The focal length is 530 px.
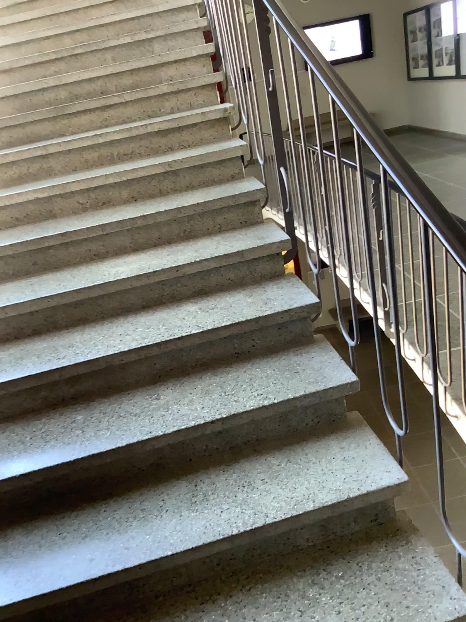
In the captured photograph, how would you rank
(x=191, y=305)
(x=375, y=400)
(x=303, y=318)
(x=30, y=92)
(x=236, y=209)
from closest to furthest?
(x=375, y=400) → (x=303, y=318) → (x=191, y=305) → (x=236, y=209) → (x=30, y=92)

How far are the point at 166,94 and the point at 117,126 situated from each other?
365 millimetres

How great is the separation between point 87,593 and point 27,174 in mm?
2056

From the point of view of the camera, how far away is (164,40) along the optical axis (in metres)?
3.25

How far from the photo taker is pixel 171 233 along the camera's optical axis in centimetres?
230

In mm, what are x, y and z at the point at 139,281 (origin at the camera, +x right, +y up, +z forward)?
(-364, 117, 2055)

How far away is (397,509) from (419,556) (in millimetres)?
159

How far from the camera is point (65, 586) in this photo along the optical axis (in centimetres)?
138

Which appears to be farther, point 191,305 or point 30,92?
point 30,92

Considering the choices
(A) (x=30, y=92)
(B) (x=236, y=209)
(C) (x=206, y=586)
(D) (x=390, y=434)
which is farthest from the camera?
(A) (x=30, y=92)

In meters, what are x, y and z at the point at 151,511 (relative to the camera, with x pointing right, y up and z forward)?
(-0.23, -0.58, 1.53)

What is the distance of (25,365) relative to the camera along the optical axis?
1.83 meters

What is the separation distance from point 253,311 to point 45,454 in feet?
2.71

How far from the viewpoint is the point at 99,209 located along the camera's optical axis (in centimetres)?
249

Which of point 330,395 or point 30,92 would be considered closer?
point 330,395

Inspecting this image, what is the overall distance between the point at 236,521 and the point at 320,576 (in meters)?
0.26

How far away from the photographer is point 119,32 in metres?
3.42

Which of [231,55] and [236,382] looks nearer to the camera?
[236,382]

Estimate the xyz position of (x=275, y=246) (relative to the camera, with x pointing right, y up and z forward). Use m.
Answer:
(0.17, 0.26, 2.14)

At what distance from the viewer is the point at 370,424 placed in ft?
5.63

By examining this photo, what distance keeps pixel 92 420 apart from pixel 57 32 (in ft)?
9.74

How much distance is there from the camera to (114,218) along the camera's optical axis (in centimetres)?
232

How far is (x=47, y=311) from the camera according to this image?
2.04 meters
